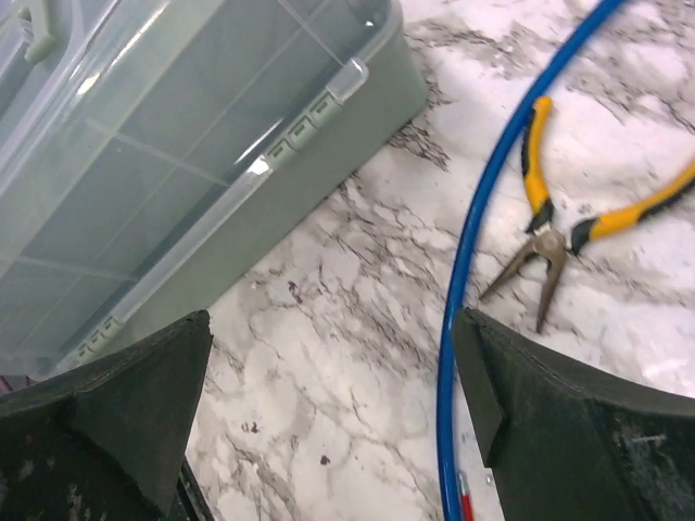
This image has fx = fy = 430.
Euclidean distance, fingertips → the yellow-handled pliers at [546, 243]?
Approximately 192 millimeters.

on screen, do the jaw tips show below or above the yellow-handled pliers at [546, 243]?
Below.

